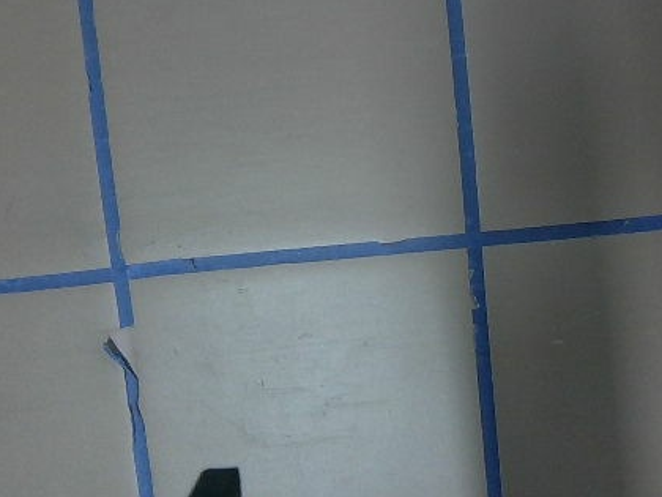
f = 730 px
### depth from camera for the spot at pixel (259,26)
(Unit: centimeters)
Looks like 48.2 cm.

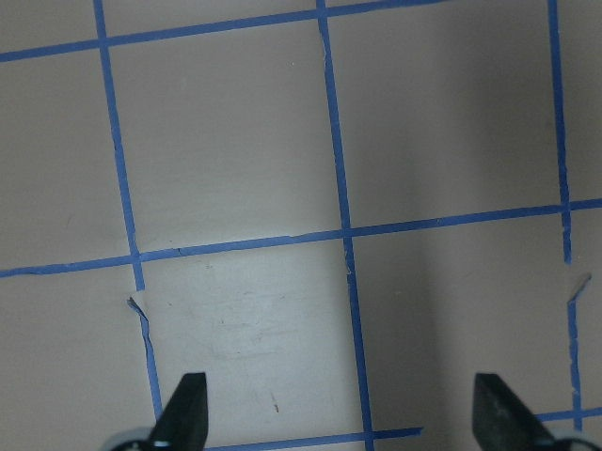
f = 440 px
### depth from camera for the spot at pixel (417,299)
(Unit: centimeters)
Looks like 49.4 cm.

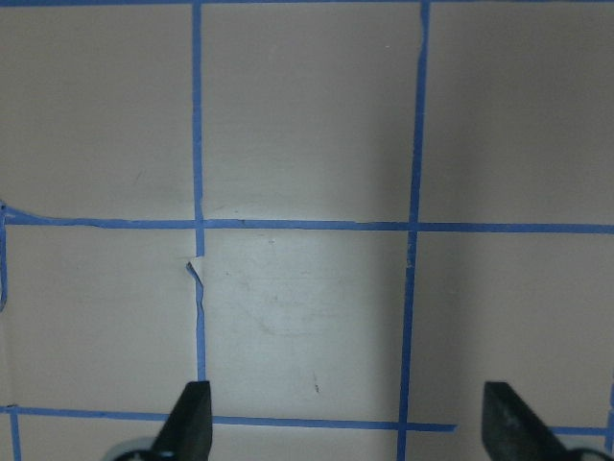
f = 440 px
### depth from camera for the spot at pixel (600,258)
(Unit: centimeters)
Looks like 49.1 cm.

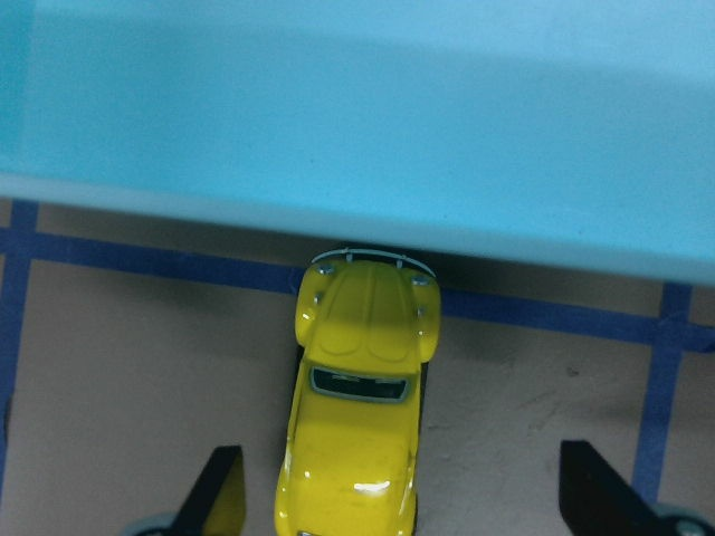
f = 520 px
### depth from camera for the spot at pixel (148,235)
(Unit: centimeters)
Looks like 19.0 cm.

